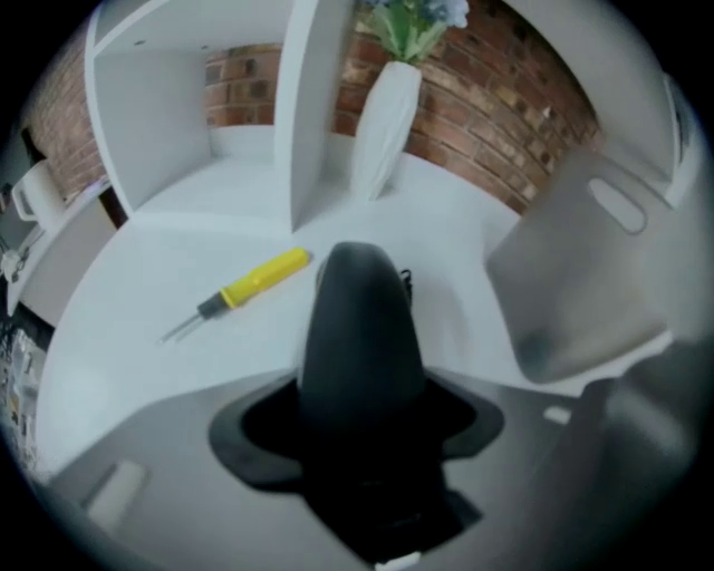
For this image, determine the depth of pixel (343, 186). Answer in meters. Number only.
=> 0.268
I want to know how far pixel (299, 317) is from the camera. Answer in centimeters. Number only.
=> 12.4
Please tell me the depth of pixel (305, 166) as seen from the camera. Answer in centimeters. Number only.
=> 15.8
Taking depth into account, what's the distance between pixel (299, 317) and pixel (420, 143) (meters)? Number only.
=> 0.446
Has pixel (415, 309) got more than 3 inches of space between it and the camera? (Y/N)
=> Y.
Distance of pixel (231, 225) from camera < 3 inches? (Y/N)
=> N.
